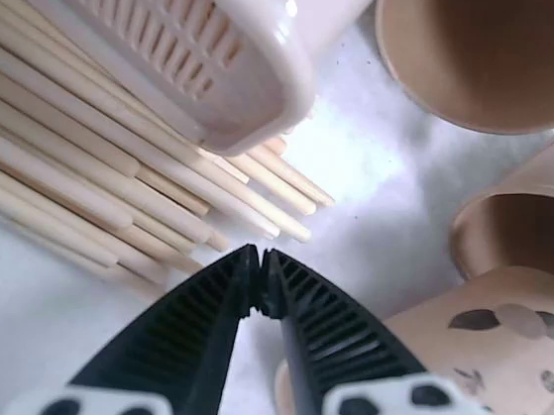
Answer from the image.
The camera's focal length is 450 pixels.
Quick one: depth of pixel (220, 244), in mm? Return JSON. -> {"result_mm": 143}
Give me the range from the camera to pixel (10, 378). Measure in mm. Return JSON. -> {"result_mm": 123}
Is pixel (426, 168) farther from the camera than pixel (47, 208)? Return JSON. -> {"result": true}
Work out how far pixel (295, 250) is from the camera's viewpoint. Measure in mm. Return JSON. -> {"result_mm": 152}
If I'm looking through this camera, how far away is pixel (217, 304), in mm? Return JSON. -> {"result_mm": 108}
